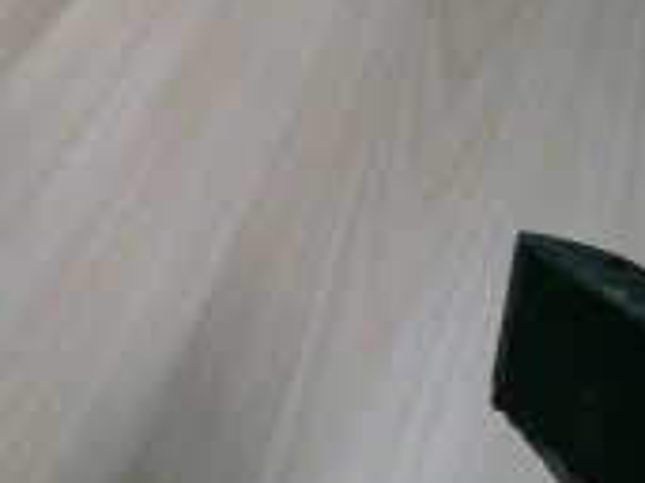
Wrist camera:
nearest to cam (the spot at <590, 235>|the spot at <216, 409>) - The spot at <216, 409>.
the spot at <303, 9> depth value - 228 mm.
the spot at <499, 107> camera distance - 233 mm.
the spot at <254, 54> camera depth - 213 mm.
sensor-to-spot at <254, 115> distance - 203 mm.
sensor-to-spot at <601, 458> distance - 79 mm.
